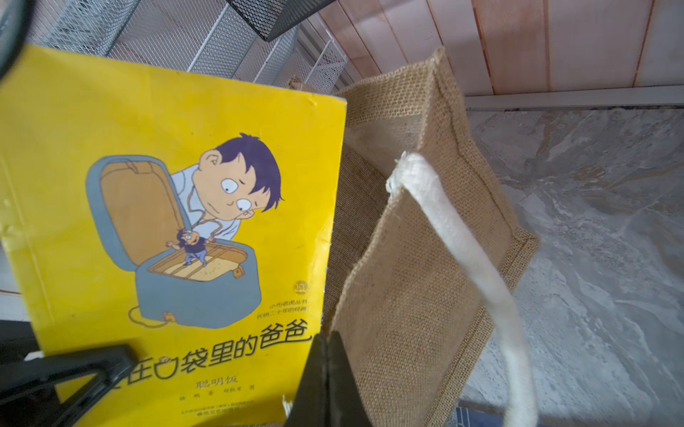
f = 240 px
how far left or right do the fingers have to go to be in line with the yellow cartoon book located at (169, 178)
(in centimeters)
For the yellow cartoon book located at (169, 178): 6.8 cm left.
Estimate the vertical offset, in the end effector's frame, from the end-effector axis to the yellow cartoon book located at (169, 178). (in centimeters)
For the arm to point straight at the yellow cartoon book located at (169, 178), its up/down shift in the gripper's frame is 5.4 cm up.
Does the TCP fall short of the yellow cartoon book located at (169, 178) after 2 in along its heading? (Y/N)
N
